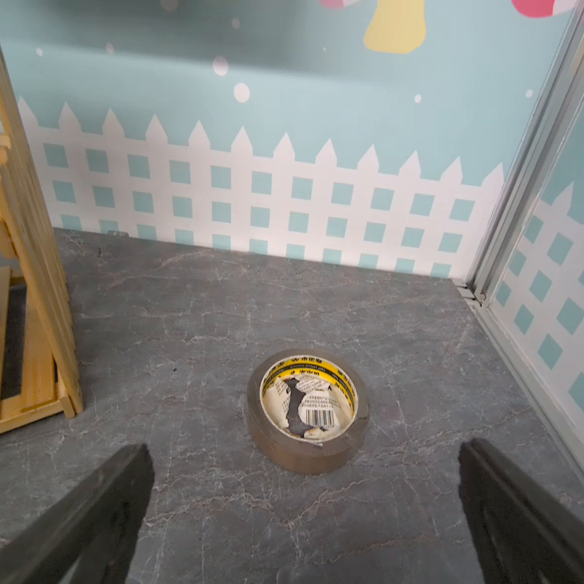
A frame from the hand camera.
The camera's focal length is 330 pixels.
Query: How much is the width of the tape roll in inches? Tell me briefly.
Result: To grasp the tape roll, the gripper must open about 3.7 in.
